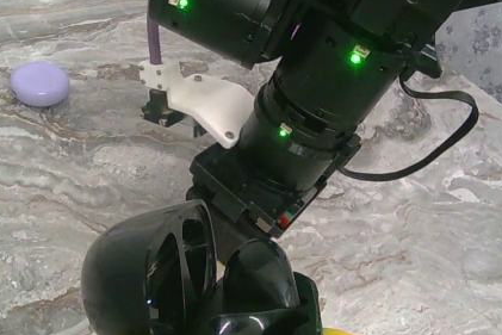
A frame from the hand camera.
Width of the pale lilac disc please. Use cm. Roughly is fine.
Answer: 5 centimeters
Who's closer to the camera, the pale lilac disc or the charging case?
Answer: The charging case
